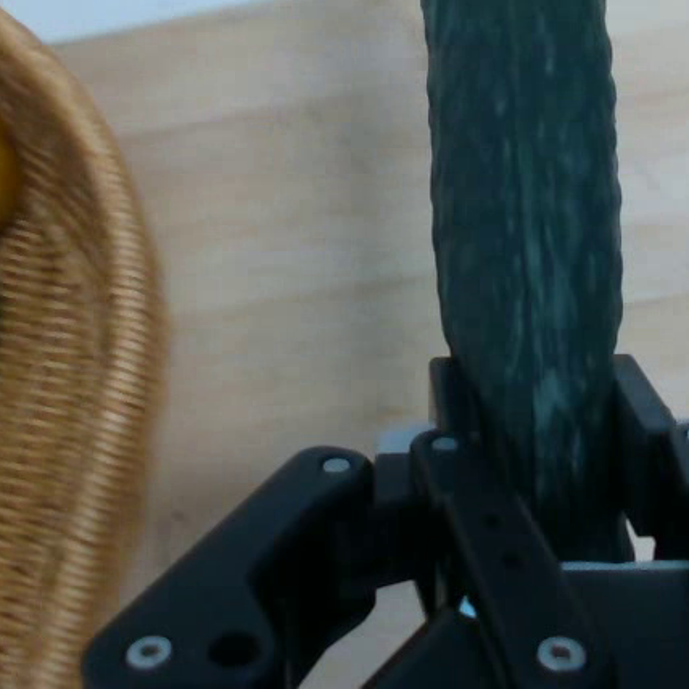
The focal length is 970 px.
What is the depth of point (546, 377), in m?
0.168
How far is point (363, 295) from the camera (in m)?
0.332
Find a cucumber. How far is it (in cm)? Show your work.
Pixel: (522, 94)
Edge pixels: (434, 242), (619, 232)
Span in pixels = √((619 − 434)² + (242 − 232)²) = 185 px
Actual span ≈ 3.4 cm
Depth = focal length × actual span ÷ span in pixels = 970 × 3.4 ÷ 185 = 17.8 cm
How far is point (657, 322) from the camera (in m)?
0.316
